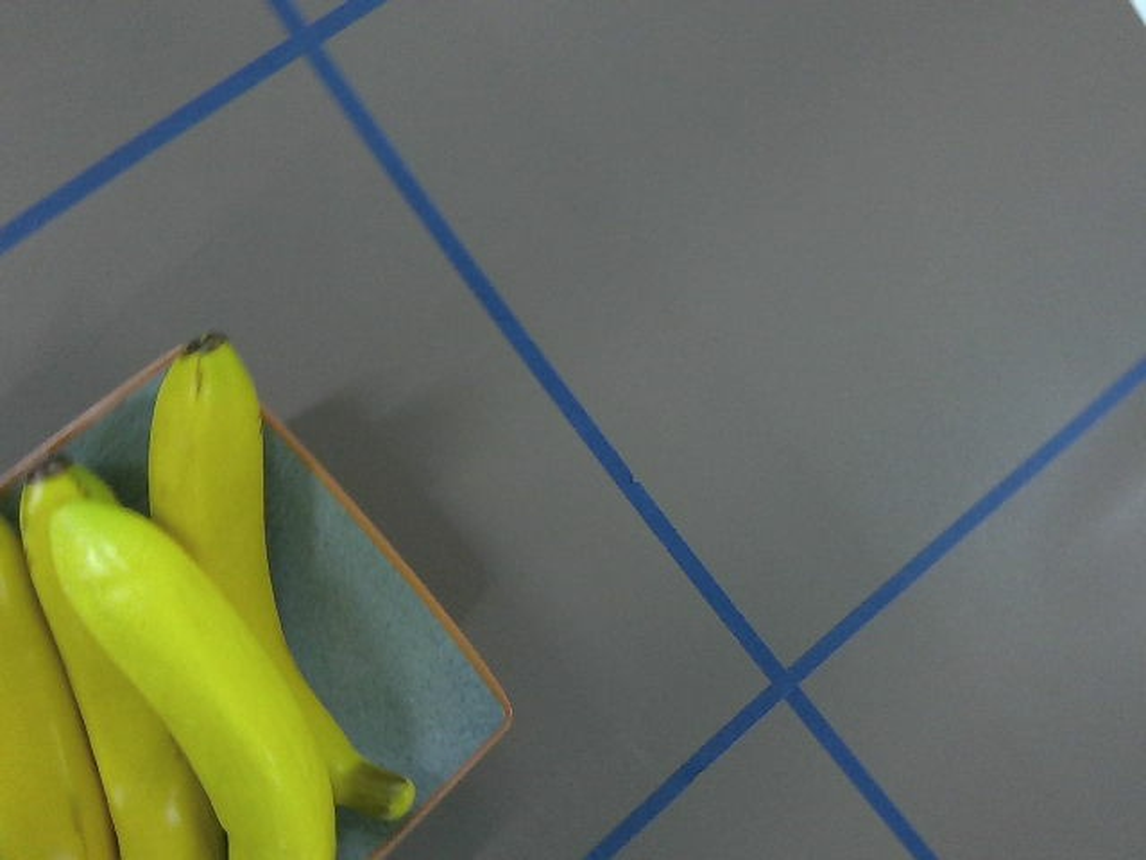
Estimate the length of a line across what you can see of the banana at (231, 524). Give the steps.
Actual size: about 18.7 cm
Edges: (169, 367), (344, 805)
Size in the image = sqrt((344 - 169)^2 + (805 - 367)^2) = 472 px
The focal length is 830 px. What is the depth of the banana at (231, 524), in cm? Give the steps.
Distance = focal length * actual size / size in the image = 830 * 18.7 / 472 = 32.9 cm
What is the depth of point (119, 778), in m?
0.307
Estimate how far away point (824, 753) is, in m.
0.438
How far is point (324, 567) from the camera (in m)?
0.354
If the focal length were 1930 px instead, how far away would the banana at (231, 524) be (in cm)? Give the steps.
Distance = focal length * actual size / size in the image = 1930 * 18.7 / 472 = 76.5 cm
